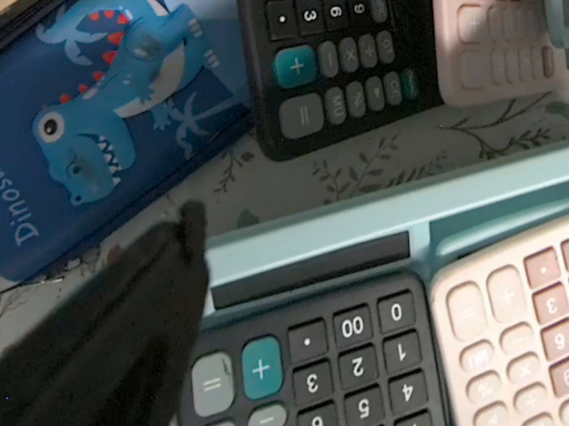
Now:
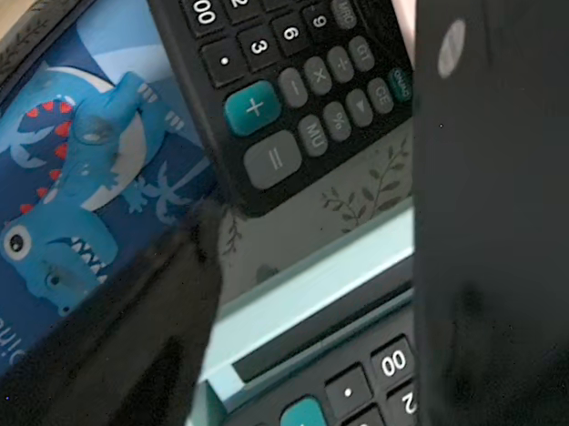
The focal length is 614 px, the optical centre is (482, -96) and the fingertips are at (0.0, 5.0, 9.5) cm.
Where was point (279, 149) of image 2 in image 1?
[308, 108]
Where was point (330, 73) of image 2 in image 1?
[359, 56]
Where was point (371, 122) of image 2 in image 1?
[382, 109]
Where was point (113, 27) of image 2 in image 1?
out of view
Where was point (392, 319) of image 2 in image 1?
[359, 288]
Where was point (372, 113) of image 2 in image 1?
[384, 101]
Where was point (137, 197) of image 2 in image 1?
[163, 117]
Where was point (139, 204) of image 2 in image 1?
[163, 123]
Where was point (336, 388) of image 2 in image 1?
[297, 335]
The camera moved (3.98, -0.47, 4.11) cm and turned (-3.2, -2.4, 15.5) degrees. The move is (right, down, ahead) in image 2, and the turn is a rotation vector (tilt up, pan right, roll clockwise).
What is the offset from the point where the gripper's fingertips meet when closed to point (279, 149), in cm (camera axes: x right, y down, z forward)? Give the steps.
In image 1: (308, 108)
Lens distortion: small
Corrected for the turn = (308, 108) rotated by (3.2, 2.4, -15.5) degrees = (392, 104)
Parallax in x = 392 - 279 = 113 px
Pixels from centre = 392 - 482 = -90 px
Depth = (focal length * move right - pixels from centre * move ahead) / parallax = (614 * 3.98 - (-90) * 4.11) / 113 = (2443.72 - (-369.9)) / 113 = 2813.62 / 113 = 24.9 cm
Right of the camera ≈ -8.3 cm
Down from the camera ≈ 9.3 cm
Offset = (right, down, depth) - fingertips = (-8.3, 9.3, 24.9) - (0.0, 5.0, 9.5) = (-8.3, 4.3, 15.4) cm
Would closing now pinch that exact spot? no
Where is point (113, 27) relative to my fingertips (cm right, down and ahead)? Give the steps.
In image 1: out of view, so can't triangulate
Estimated depth ≈ 28.5 cm
Right of the camera ≈ -17.2 cm
Down from the camera ≈ 5.4 cm
Offset = (right, down, depth) - fingertips = (-17.2, 5.4, 28.5) - (0.0, 5.0, 9.5) = (-17.2, 0.4, 19.0) cm
Would closing now pinch that exact spot? no
